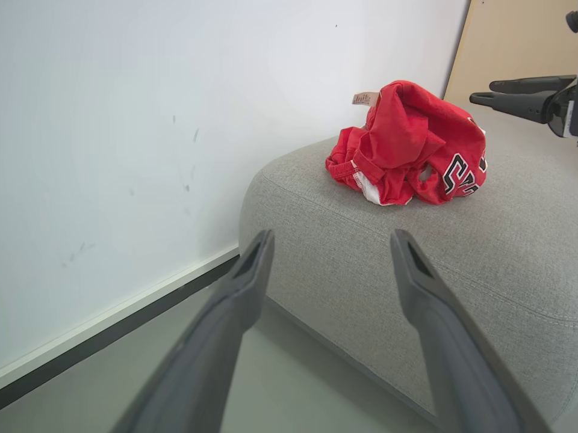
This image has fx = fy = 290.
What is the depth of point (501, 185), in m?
0.473
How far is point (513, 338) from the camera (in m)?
0.317
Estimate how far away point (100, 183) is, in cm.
41.3
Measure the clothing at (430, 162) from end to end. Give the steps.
Actual size ≈ 17.6 cm
Endpoints: (367, 128), (478, 188)
Size in the image = √((478 − 367)² + (188 − 128)²) = 126 px
